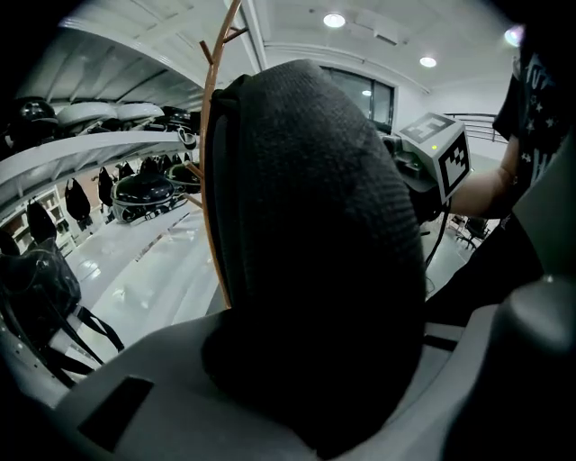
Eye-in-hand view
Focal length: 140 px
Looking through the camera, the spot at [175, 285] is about 677 millimetres away.
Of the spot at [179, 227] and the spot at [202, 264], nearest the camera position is the spot at [202, 264].
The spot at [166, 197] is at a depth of 602 millimetres.
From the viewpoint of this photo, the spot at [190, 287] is 750 millimetres away.
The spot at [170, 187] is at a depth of 659 millimetres.
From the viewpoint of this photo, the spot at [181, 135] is 557 millimetres away.
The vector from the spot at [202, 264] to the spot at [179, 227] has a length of 695 millimetres.
